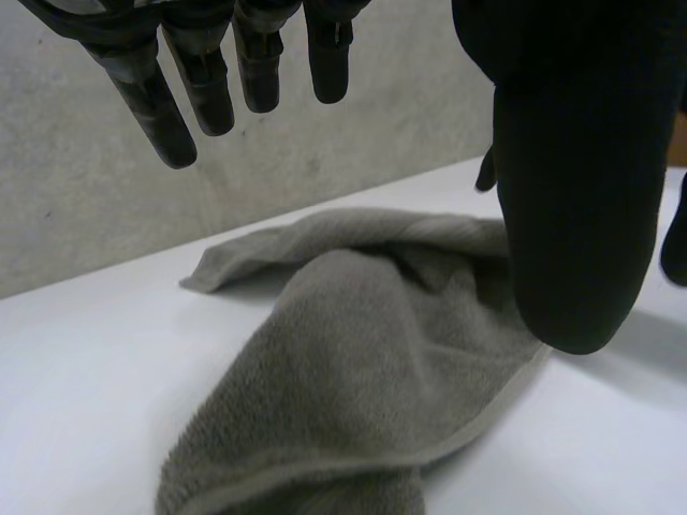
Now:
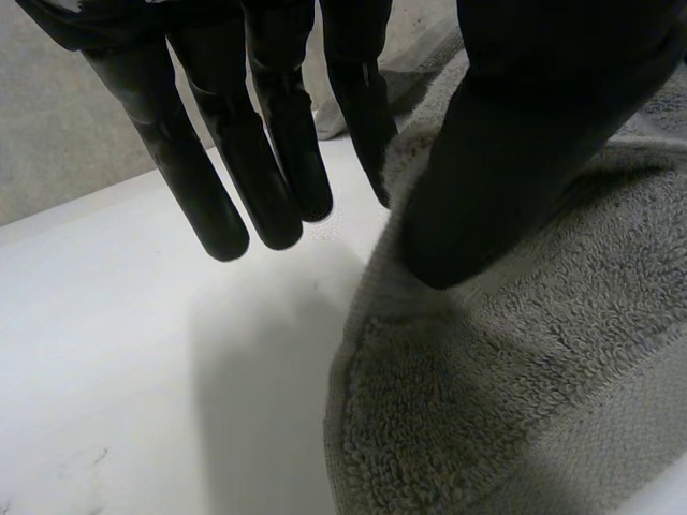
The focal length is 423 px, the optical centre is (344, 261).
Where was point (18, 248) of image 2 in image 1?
out of view
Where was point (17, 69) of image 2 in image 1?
out of view
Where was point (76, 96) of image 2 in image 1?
out of view
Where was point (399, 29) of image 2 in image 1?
[295, 168]
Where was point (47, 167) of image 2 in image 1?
out of view
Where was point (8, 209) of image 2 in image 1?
out of view
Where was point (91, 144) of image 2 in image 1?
out of view
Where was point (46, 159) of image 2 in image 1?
out of view
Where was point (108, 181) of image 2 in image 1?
out of view
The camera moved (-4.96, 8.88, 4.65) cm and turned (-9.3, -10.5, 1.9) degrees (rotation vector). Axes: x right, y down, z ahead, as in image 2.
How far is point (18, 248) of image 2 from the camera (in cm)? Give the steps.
Same point in image 1: out of view, so can't triangulate
Depth ≈ 48.8 cm
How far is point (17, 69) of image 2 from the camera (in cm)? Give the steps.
Same point in image 1: out of view, so can't triangulate
Depth ≈ 53.9 cm
